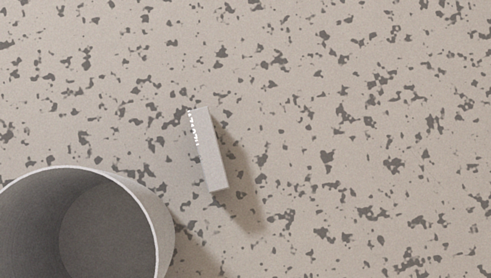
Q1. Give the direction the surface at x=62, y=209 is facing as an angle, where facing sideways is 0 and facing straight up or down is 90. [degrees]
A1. approx. 4 deg

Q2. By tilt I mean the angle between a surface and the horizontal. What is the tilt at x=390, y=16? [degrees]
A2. approx. 0 deg

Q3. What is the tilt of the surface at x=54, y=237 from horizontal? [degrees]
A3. approx. 86 deg

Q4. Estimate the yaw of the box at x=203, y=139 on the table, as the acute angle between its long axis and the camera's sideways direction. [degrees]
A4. approx. 75 deg

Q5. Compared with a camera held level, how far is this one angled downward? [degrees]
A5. approx. 83 deg

